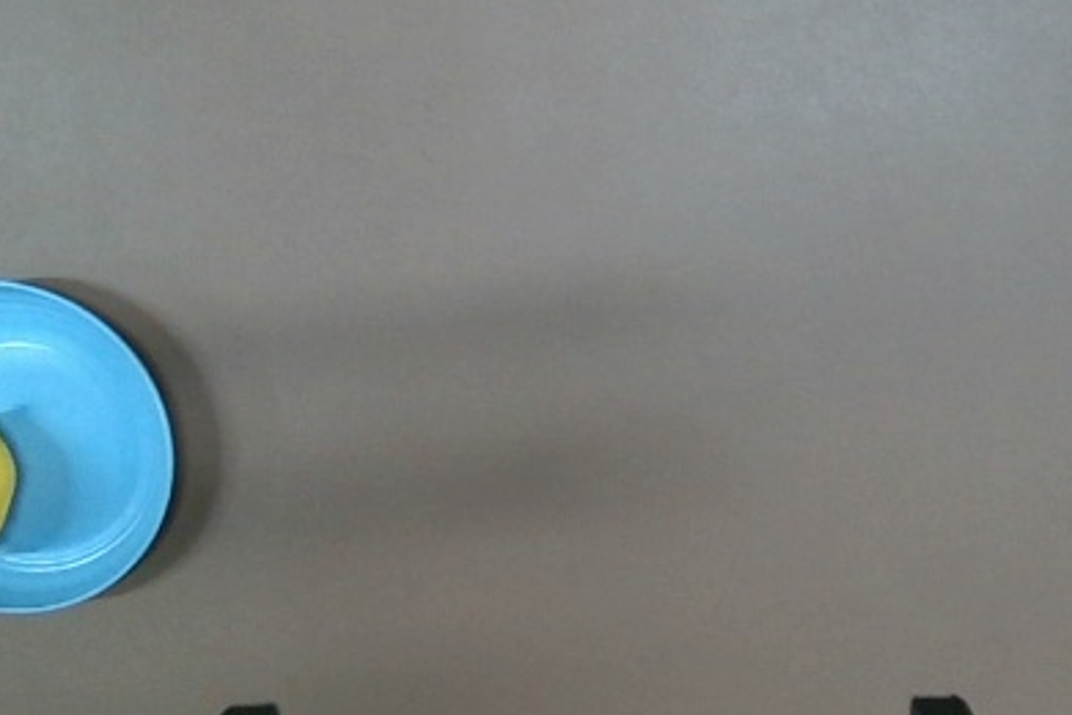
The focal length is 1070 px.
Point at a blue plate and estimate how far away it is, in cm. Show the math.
Pixel: (89, 419)
Edges: (4, 281), (4, 611)
Size in pixels = 611 - 281 = 330 px
Real size ≈ 19.8 cm
Depth = focal length · real size / size in pixels = 1070 · 19.8 / 330 = 64.2 cm
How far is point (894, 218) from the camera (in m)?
0.606
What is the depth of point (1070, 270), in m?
0.609
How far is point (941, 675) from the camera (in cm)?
65.0
